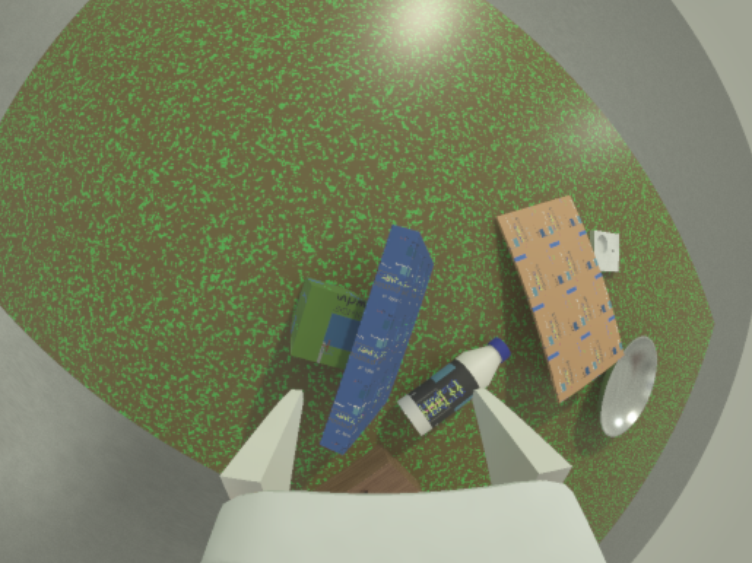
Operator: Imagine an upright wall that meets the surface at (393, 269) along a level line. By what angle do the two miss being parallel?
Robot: roughly 61 degrees
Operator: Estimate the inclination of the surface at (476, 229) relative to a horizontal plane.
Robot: roughly 0 degrees
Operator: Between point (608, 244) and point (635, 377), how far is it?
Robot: roughly 11.2 inches
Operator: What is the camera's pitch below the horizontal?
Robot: roughly 75 degrees
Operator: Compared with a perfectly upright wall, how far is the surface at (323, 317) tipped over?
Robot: roughly 90 degrees
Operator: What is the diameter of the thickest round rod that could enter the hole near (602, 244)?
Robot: roughly 1.2 inches
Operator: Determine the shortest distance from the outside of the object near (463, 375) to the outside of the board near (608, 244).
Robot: roughly 8.3 inches
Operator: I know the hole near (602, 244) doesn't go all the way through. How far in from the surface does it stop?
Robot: roughly 0.3 inches
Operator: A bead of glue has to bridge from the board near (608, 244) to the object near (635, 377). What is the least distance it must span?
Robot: roughly 4.7 inches
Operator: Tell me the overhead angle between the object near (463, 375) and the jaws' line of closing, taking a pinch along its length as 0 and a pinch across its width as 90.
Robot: roughly 33 degrees
